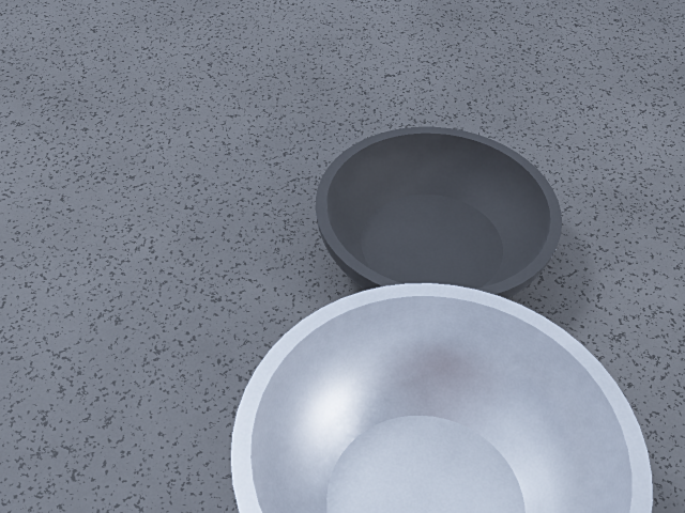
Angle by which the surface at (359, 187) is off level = 51 degrees
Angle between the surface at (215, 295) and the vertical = 90 degrees
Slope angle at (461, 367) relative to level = 55 degrees
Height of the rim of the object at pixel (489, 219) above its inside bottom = 0.8 in
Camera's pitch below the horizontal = 48 degrees
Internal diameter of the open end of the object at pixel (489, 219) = 3.0 in
